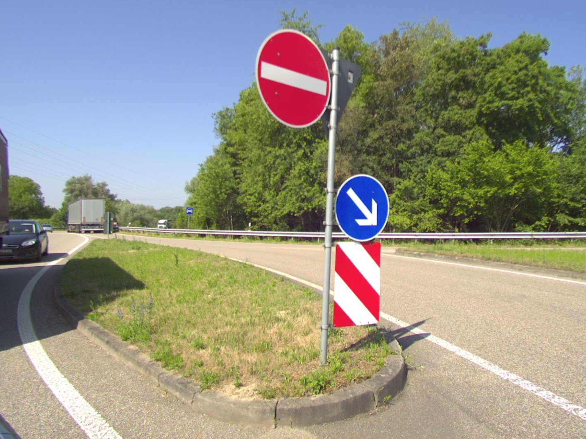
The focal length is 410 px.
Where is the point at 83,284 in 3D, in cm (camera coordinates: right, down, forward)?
(-434, 132, 881)

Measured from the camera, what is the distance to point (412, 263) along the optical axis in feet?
42.0

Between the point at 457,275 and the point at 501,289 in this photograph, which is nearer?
the point at 501,289

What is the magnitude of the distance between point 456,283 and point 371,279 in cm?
182

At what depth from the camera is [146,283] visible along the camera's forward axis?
856 cm

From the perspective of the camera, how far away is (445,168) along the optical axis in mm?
32650

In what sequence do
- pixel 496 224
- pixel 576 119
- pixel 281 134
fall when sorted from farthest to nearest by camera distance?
pixel 576 119 → pixel 281 134 → pixel 496 224

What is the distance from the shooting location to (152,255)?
14880 millimetres

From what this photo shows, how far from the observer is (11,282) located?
10175mm

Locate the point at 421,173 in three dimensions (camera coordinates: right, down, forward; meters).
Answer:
(10.59, -3.70, 33.13)

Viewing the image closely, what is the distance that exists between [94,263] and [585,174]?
2847 centimetres

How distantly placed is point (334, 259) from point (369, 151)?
24.5 metres

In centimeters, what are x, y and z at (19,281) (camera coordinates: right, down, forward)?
(-659, 145, 1028)

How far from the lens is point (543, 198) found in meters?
26.3

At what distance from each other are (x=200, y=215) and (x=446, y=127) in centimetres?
2526

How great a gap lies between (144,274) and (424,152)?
29876mm

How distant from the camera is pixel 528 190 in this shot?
28583 mm

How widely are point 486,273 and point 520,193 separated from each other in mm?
18876

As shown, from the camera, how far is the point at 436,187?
98.0ft

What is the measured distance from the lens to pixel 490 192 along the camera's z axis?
2631cm

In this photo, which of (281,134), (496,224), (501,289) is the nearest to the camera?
(501,289)

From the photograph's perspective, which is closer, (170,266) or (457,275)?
(457,275)

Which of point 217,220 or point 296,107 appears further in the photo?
point 217,220
